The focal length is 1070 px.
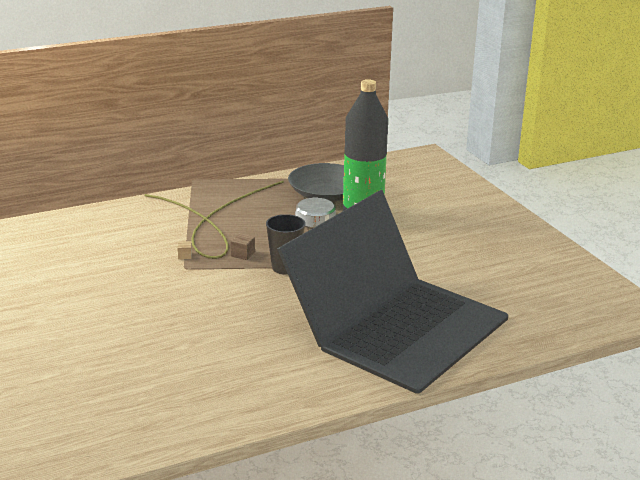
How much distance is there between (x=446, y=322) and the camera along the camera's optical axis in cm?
192.4

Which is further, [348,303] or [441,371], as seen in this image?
[348,303]

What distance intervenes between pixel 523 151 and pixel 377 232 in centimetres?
258.4

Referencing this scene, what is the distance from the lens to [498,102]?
4.35m

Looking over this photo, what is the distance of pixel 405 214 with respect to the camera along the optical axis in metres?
2.33

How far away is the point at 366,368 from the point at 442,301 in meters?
0.26

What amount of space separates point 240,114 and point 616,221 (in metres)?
1.88

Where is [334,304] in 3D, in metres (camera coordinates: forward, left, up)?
(1.890, -0.026, -0.114)

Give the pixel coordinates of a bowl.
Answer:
(319, 181)

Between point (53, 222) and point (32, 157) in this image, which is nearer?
point (53, 222)

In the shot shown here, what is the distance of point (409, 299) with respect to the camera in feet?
6.53

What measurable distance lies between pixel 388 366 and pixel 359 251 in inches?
10.01

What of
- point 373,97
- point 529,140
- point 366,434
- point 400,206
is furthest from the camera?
point 529,140

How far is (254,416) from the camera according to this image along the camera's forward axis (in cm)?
169.1

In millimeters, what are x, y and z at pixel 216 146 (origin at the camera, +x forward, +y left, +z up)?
(2728, 264, 238)

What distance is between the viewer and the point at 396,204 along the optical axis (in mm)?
2374

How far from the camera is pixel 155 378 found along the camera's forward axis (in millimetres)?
1776

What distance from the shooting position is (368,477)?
272.9 centimetres
